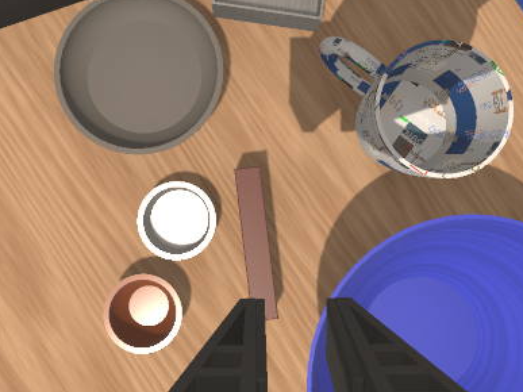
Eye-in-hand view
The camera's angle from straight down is 3 deg.
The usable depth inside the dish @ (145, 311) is 0.020 metres.
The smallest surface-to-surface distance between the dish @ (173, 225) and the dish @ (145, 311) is 0.012 metres.
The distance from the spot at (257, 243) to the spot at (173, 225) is 0.064 metres.
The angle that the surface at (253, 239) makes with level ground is 0 deg.
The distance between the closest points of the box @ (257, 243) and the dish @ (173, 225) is 0.016 metres.
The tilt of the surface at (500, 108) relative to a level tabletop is 88 deg.
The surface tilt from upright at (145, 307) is 90 deg.
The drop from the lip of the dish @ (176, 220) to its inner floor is 0.013 metres.
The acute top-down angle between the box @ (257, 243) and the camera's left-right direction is 83 deg.
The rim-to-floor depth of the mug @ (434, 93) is 0.070 metres.
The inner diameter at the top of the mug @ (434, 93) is 0.072 metres.
